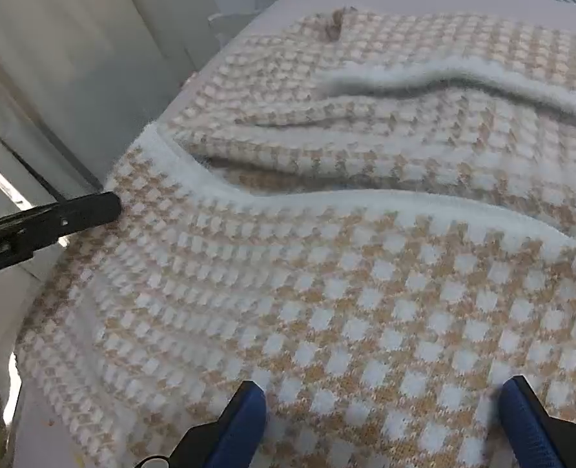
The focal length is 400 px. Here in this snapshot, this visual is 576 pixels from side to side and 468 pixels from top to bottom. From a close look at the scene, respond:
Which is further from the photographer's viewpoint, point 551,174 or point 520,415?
point 551,174

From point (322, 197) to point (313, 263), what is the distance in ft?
0.10

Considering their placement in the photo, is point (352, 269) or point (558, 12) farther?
point (558, 12)

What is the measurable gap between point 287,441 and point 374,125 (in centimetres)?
15.0

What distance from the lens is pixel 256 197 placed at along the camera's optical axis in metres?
0.20

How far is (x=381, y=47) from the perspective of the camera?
0.774 feet

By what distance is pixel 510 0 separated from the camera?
30.6 centimetres

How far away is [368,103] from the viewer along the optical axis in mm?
203

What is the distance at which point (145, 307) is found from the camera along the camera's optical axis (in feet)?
0.63

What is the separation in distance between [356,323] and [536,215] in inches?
2.92

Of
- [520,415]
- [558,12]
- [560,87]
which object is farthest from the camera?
[558,12]

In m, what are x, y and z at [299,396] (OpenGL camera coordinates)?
(0.002, -0.054, -0.126)

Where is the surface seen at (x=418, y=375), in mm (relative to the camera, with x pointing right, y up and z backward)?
(40, -44, -113)

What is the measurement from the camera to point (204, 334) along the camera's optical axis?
0.535ft

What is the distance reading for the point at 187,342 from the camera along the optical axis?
0.17 metres

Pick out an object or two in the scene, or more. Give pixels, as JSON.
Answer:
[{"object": "curtain", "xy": [19, 26]}]

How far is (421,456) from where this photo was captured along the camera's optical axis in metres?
0.10

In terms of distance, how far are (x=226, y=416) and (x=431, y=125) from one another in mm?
151
